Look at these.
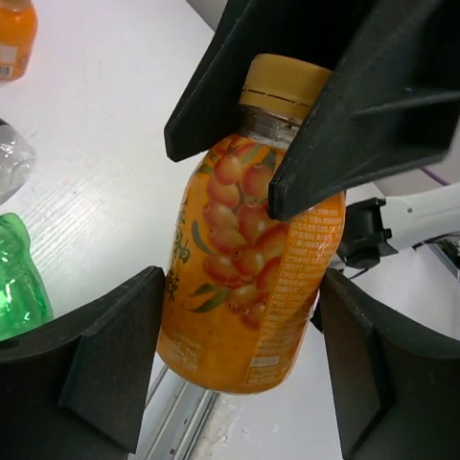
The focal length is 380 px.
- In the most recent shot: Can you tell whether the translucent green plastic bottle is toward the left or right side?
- left
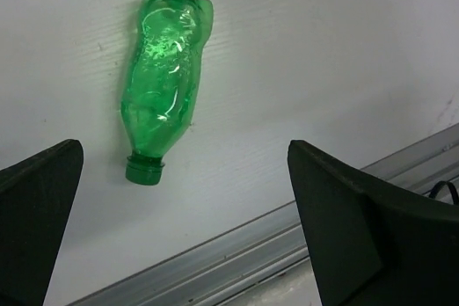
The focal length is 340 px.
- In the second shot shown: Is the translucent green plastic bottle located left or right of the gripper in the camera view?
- left
